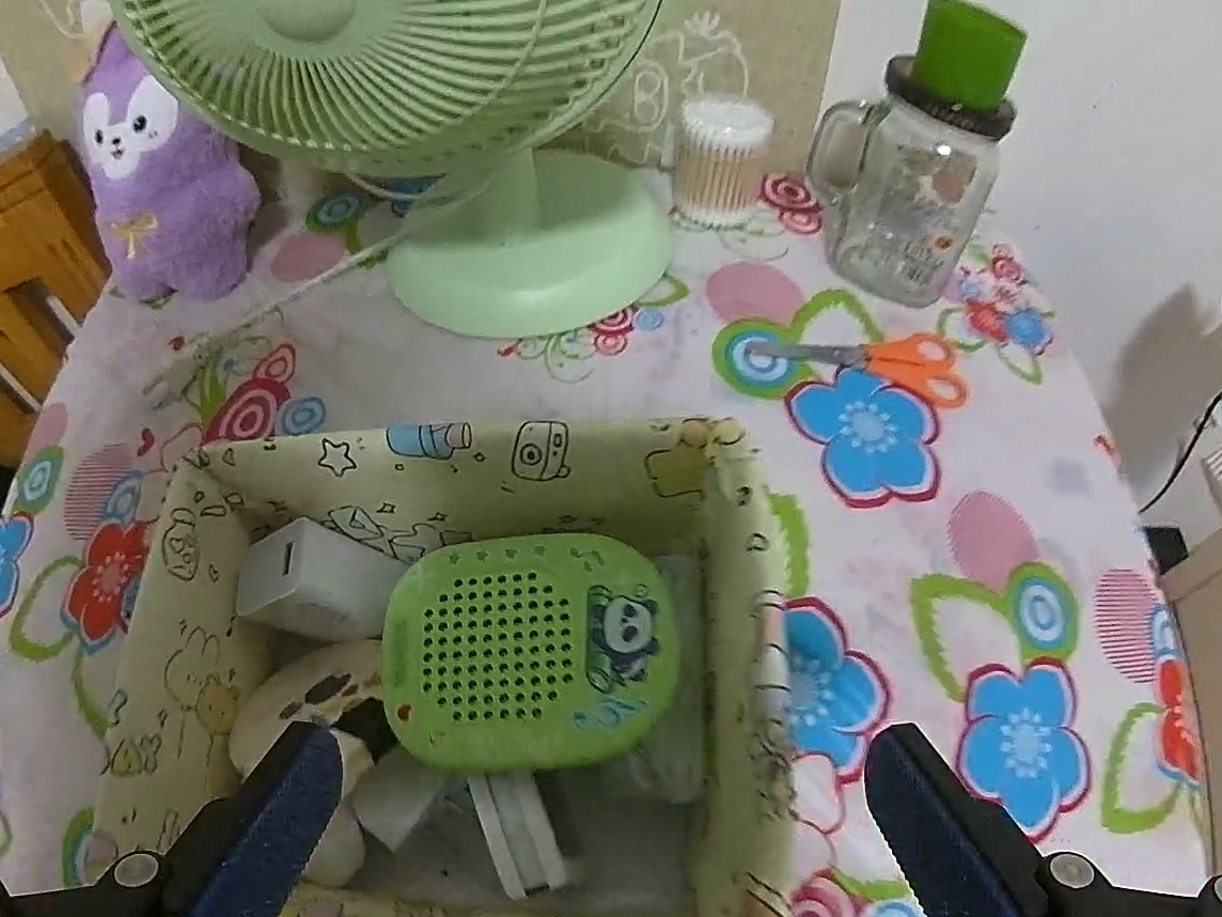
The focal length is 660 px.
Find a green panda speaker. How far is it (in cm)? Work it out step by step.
Pixel: (528, 665)
Edges: (382, 672), (682, 633)
Size in the image = √((682 - 382)² + (672 - 633)²) = 303 px
Actual size ≈ 9.2 cm
Distance from the camera = focal length × actual size / size in the image = 660 × 9.2 / 303 = 20.0 cm
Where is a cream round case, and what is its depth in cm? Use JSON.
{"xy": [309, 697], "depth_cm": 21.1}
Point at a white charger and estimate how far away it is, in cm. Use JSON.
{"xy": [303, 574], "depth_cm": 19.8}
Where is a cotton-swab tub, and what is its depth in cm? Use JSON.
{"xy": [720, 162], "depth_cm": 33.7}
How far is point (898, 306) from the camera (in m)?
0.353
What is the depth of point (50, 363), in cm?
47.8
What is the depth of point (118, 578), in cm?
28.1
